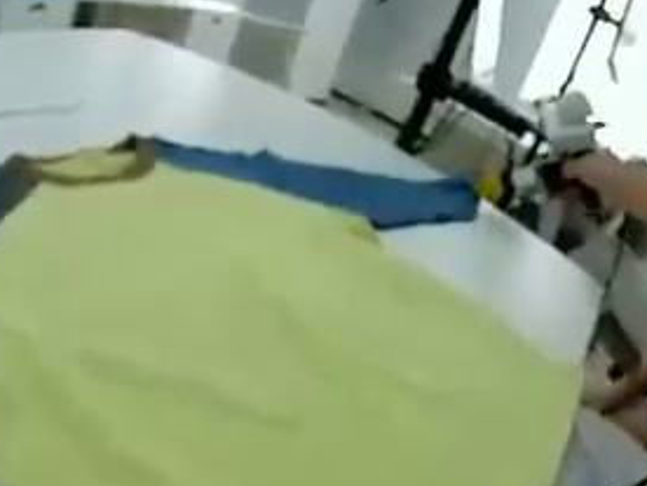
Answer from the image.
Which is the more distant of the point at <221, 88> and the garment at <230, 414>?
The point at <221, 88>.
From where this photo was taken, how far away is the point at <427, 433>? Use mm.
249 millimetres.
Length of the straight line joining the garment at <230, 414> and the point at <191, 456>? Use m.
0.032 metres.
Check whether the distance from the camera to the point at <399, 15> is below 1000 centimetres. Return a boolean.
True
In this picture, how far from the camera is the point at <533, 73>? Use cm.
410.4 centimetres.
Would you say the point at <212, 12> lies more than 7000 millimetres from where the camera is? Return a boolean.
False
